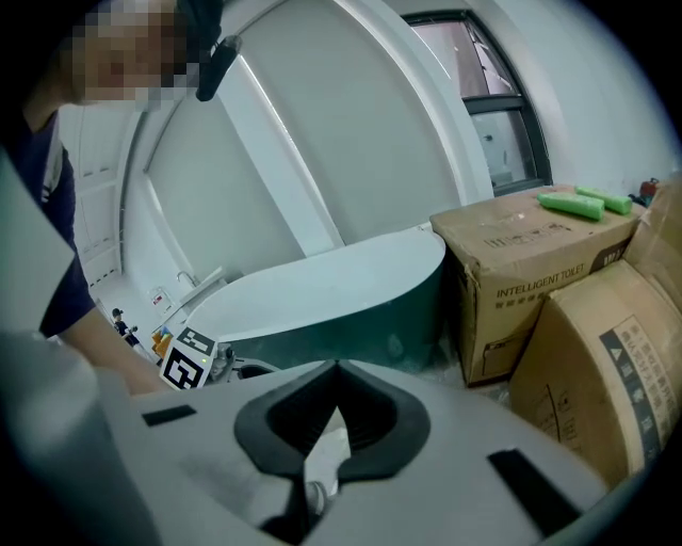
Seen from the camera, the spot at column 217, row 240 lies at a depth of 1237 mm.
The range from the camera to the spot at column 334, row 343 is 369 mm.
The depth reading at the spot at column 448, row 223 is 449 mm.
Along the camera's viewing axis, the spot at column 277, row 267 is 1018 mm out.
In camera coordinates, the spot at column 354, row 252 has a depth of 825 mm.
